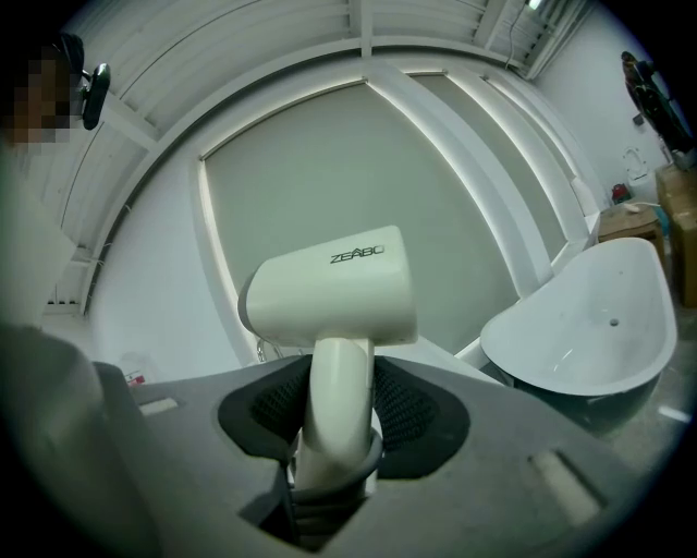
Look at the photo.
1. From the spot at pixel column 340, row 219, how far is the spot at pixel column 450, row 335? In inches, please.
32.2
2. Please tell me the depth of the spot at pixel column 340, row 219 as seen from the camera. In inches, please.
31.7
3. What is the depth value of the spot at pixel column 321, row 412? In inches, please.
3.3
